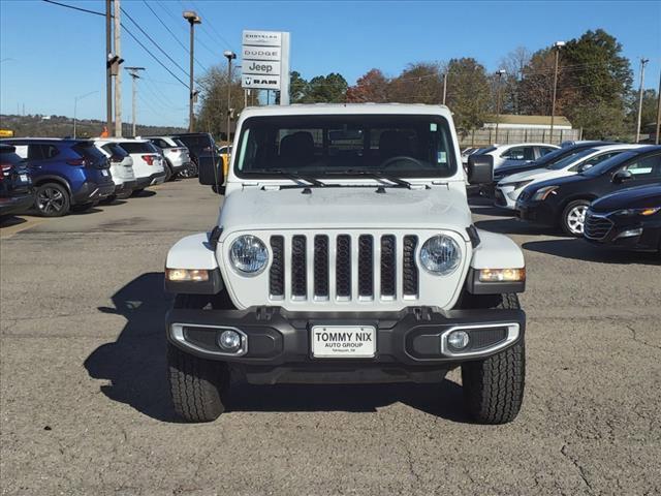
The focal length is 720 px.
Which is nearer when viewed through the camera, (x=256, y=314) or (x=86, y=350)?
(x=256, y=314)

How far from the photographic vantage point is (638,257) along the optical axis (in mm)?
10250

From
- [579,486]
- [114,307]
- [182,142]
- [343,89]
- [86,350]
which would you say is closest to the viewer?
[579,486]

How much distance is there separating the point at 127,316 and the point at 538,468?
15.4 feet

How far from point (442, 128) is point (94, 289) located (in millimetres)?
5099

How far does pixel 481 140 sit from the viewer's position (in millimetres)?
71000

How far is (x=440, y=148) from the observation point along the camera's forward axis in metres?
5.20

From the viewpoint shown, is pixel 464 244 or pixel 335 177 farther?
pixel 335 177

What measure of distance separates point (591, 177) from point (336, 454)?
31.3 ft

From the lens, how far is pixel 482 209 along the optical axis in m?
17.6

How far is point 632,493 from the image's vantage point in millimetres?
3525

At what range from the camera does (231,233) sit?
3955 millimetres

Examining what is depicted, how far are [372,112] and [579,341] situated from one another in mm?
2767

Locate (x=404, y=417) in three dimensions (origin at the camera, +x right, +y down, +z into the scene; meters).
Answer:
(0.47, 1.08, 4.56)

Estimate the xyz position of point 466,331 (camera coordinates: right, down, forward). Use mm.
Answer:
(707, 433, 3746)

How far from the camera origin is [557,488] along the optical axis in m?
3.60

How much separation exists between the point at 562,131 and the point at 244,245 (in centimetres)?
6720

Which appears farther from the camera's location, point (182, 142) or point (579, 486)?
point (182, 142)

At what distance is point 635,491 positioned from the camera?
3545 millimetres

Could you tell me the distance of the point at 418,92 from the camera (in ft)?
253

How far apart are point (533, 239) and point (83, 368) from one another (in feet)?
28.1

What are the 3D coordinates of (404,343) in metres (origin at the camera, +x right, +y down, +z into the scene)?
(0.38, 0.50, 3.73)

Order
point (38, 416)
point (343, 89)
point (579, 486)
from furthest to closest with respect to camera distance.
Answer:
point (343, 89) → point (38, 416) → point (579, 486)
